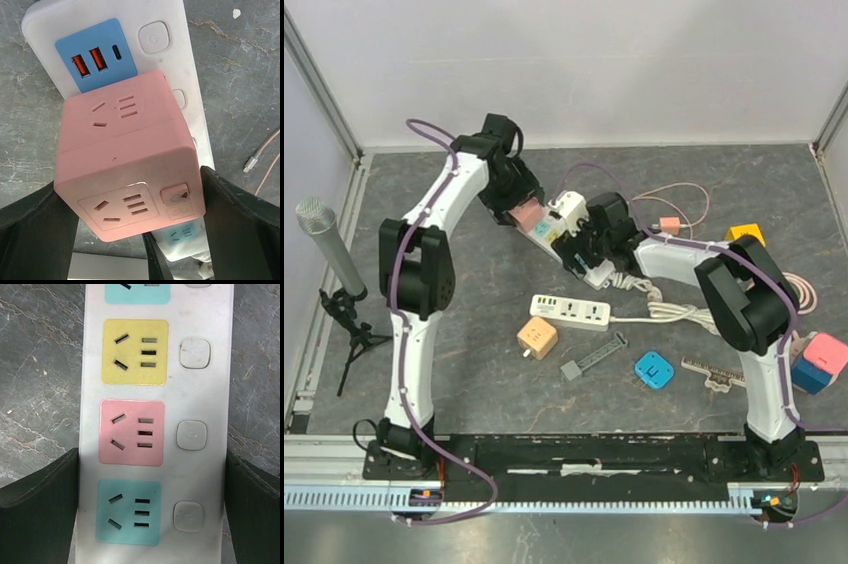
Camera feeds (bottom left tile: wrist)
Q: Looking at the picture, what's the actual width of the pink outlet at (132,433)? Use cm. Format: JSON
A: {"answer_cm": 3.2}
Q: Let me check the distance from the pink outlet at (132,433) to the teal outlet at (129,511). Use cm. Format: JSON
A: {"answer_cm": 4.1}
Q: So how far away from us is the teal outlet at (129,511) in this picture? Use cm. Format: JSON
A: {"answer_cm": 13.0}
Q: Does a 2 cm opening suffice to grasp the teal outlet at (129,511) across its width? Format: JSON
A: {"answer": false}
Q: How much distance separates the camera from the pink outlet at (132,433)? Use cm. Format: JSON
A: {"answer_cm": 12.9}
